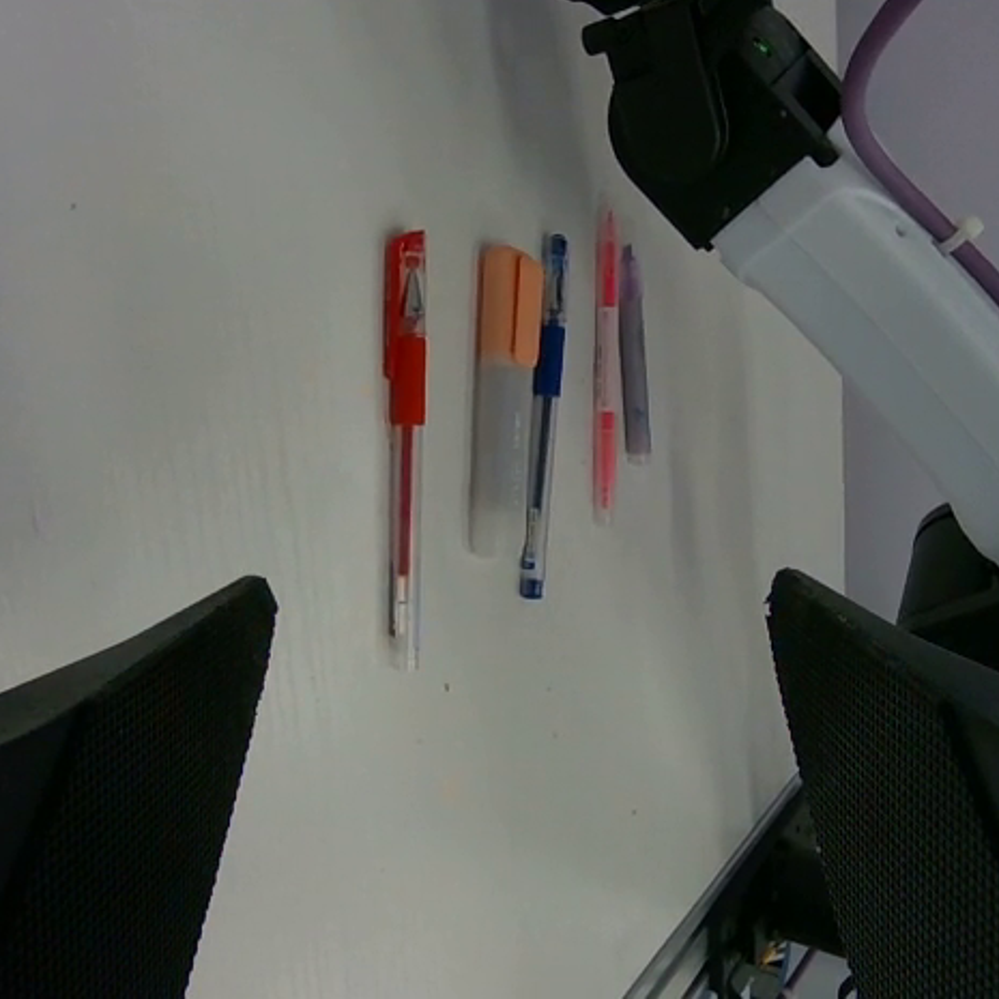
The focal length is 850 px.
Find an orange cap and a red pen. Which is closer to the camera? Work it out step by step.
Orange cap: at (514, 278), depth ≈ 31.7 cm
Red pen: at (404, 295), depth ≈ 28.0 cm
Compare the depths: 28.0 < 31.7
Closer: red pen
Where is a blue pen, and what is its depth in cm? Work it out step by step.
Pixel: (557, 248)
Edge pixels: (530, 598), (558, 234)
Apparent size = √((558 − 530)² + (598 − 234)²) = 365 px
True size ≈ 15.3 cm
Distance = focal length × true size ÷ apparent size = 850 × 15.3 ÷ 365 = 35.6 cm
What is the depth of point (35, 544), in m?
0.190
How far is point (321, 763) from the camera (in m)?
0.261
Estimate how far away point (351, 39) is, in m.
0.265
